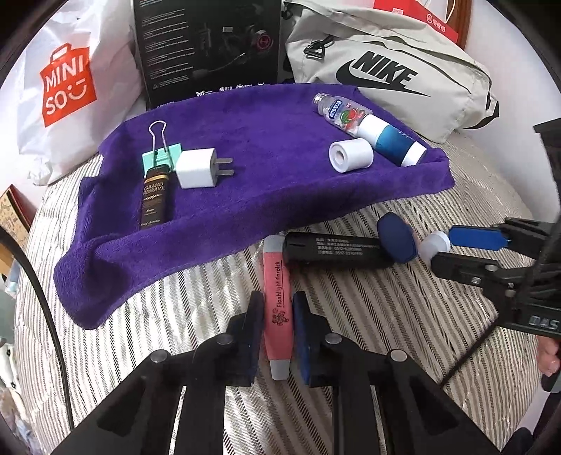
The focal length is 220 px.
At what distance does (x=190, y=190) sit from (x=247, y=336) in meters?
0.133

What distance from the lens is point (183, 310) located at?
0.399 ft

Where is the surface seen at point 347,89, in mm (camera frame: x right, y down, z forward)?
(104, -229, 247)

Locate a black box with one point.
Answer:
(207, 45)

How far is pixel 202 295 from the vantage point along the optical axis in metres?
0.128

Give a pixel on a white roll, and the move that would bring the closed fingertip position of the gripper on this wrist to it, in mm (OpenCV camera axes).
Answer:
(351, 154), offset (64, -110, 34)

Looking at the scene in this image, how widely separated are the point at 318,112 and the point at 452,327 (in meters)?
0.281

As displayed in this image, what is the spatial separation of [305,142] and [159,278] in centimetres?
18.9

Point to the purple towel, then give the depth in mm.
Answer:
[266,165], 186 mm

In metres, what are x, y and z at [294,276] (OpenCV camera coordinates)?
(0.011, 0.022, 0.137)

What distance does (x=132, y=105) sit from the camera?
214mm

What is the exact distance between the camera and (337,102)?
21.2 centimetres

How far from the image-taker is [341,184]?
13.2cm

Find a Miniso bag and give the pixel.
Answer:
(66, 87)

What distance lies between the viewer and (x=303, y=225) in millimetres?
151

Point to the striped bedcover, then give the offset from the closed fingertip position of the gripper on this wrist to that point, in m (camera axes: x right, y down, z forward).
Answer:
(368, 315), offset (0.059, 0.011, -0.007)

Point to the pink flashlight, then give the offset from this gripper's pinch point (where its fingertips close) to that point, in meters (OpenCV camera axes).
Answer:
(276,305), offset (0.000, -0.001, -0.016)

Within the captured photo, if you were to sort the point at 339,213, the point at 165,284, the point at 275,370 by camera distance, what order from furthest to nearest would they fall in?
the point at 339,213
the point at 165,284
the point at 275,370

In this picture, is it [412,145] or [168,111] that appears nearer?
[412,145]

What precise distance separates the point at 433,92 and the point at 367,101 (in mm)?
112

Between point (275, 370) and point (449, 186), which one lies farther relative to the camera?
point (449, 186)

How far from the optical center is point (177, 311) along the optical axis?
12.1cm

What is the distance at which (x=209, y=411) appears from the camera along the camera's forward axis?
43mm
